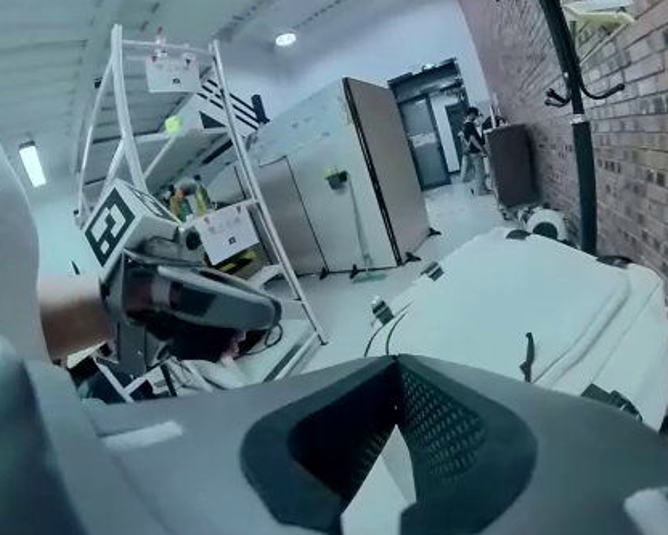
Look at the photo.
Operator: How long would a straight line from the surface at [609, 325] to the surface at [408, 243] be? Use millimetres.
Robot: The distance is about 2359 mm.
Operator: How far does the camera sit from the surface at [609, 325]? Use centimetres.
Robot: The camera is 12.6 cm from the surface at [609, 325].
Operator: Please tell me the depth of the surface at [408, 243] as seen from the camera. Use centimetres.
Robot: 240.4 cm from the camera.
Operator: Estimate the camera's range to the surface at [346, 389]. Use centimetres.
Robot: 8.2 cm from the camera.
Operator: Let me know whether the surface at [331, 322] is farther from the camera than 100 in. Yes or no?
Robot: no
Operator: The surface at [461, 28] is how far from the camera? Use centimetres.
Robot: Close to 324.3 cm.
